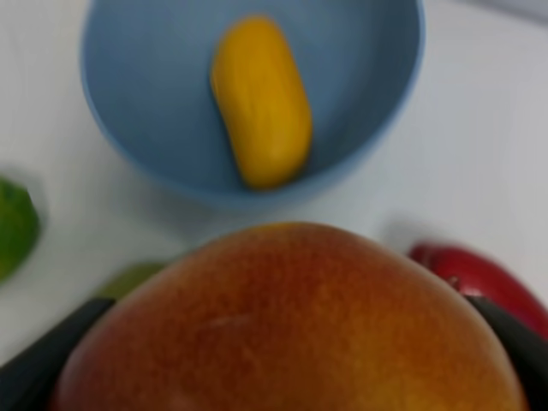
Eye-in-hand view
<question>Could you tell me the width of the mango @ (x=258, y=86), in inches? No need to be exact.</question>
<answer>Around 2 inches across.</answer>
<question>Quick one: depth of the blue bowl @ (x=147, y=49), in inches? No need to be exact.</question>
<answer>It's 14 inches away.</answer>
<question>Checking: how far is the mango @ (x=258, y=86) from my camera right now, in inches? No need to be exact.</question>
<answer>Roughly 13 inches from the viewpoint.</answer>
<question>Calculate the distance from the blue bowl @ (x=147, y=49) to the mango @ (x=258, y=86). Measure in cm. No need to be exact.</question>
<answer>Just about 9 centimetres.</answer>
